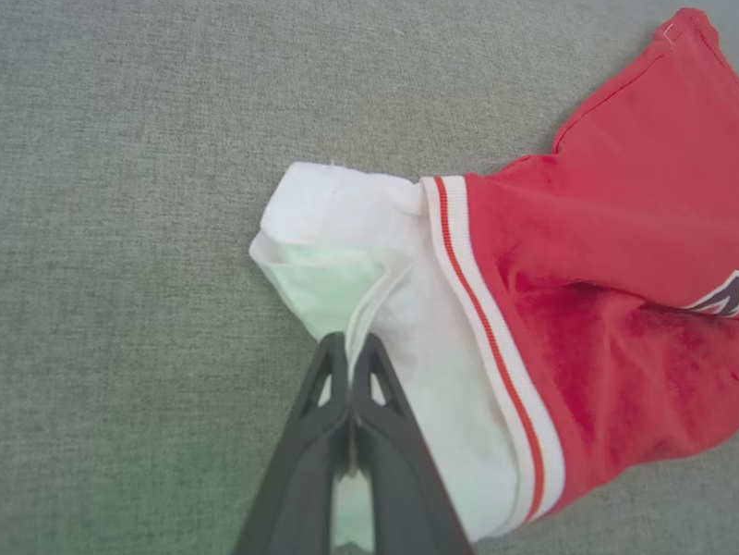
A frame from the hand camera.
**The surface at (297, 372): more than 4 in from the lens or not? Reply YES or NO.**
YES

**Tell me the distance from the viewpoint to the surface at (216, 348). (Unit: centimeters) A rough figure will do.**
14

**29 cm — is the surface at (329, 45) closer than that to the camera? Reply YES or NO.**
YES

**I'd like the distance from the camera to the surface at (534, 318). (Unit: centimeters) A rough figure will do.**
16

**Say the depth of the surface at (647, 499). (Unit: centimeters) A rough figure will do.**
16

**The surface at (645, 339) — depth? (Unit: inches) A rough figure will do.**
6

